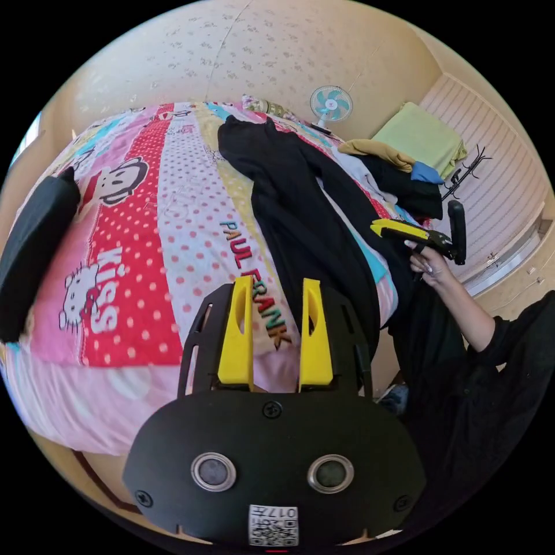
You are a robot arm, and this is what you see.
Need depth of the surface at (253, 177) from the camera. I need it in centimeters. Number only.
31.2

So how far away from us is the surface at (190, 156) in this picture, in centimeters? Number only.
29.4

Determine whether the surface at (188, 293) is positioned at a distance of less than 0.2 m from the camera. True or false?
true

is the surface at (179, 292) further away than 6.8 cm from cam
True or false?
true

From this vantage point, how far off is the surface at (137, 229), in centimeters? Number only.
17.5

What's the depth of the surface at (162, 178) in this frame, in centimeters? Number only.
23.7

